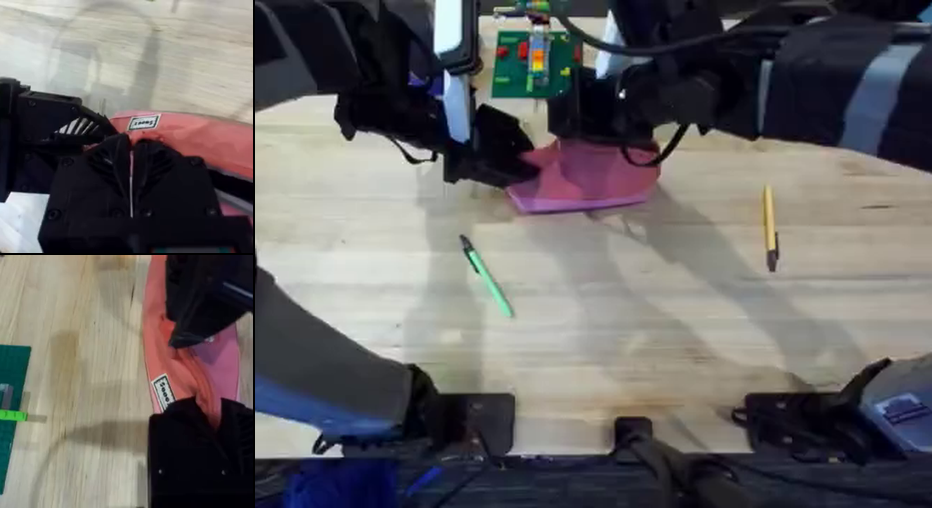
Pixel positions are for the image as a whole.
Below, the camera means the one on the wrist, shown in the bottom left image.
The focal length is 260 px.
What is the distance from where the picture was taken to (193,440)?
0.469ft

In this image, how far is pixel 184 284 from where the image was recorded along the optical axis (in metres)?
0.14

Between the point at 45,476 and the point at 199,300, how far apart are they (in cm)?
23.5

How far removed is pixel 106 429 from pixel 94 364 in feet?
0.24

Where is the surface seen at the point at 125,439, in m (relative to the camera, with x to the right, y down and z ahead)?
(0.000, 0.061, 0.267)

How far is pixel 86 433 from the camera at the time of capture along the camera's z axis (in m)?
0.27

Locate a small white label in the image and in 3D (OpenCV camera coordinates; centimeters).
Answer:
[161,393], at (2.8, 0.9, 20.6)

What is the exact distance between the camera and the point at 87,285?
1.046ft

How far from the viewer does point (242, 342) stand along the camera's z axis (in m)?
0.28

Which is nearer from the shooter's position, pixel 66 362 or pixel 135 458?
pixel 135 458

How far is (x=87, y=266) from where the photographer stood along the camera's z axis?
326 mm

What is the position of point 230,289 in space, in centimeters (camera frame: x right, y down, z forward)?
(4.2, -3.7, 10.0)

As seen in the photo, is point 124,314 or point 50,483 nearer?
point 50,483

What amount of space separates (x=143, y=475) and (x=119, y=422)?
0.191ft

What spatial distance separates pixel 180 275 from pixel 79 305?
0.19 meters

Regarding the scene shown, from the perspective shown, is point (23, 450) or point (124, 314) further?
point (124, 314)

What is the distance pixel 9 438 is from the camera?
0.922 feet

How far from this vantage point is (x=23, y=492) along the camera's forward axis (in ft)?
0.88
